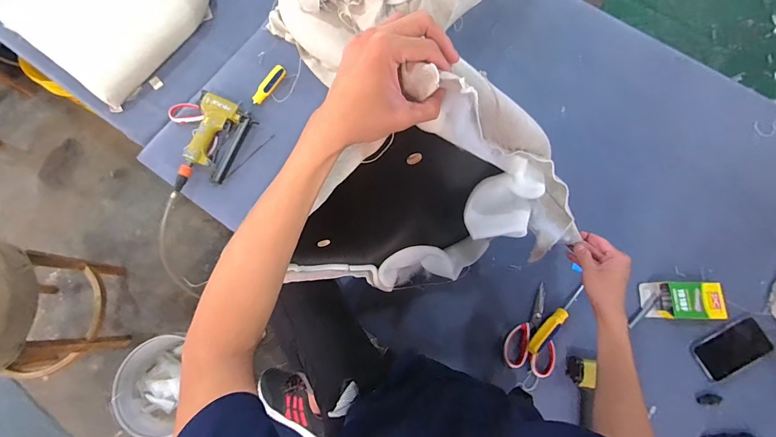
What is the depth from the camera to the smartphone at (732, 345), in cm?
70.9
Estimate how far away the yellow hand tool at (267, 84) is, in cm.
89.0
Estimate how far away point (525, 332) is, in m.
0.74
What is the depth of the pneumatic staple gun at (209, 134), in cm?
83.8
